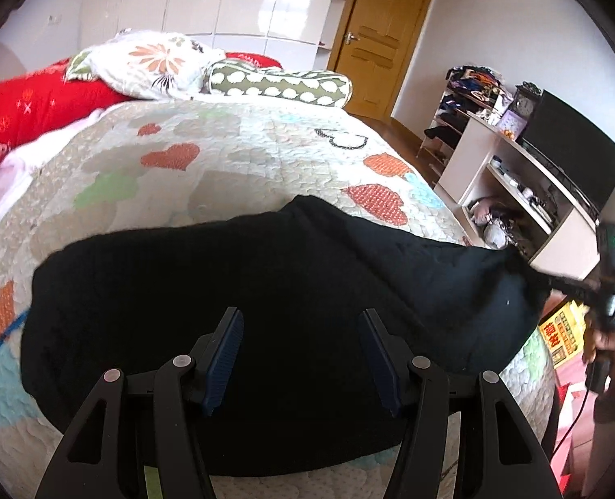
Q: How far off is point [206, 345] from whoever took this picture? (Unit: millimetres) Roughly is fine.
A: 84
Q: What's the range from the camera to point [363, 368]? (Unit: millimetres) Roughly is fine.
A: 152
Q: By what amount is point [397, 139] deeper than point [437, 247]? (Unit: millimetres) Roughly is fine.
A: 2098
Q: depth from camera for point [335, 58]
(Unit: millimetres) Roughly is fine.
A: 2167
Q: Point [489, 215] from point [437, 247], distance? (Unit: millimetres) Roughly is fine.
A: 1403
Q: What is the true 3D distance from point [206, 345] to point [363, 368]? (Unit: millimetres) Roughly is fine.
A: 110
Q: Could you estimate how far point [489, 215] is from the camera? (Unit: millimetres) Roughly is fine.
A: 1247
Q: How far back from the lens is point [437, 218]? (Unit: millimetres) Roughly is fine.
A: 348
